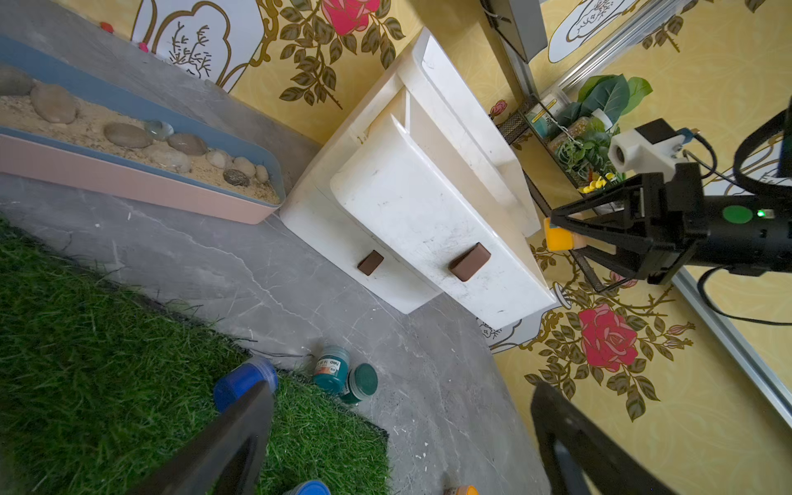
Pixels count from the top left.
1. Which way is the blue paint can @ x=257, y=370, left or right of the gripper jaws?
Left.
2. How far is the brown handle @ x=468, y=263 from where the fingertips are in centimetres?
17.5 cm.
3. Does the teal paint can @ x=331, y=370 appear on the left or right relative to the tool tip?
Left.
4. How far is the teal paint can @ x=331, y=370 from where the picture was taken in centimetres?
27.9 cm.
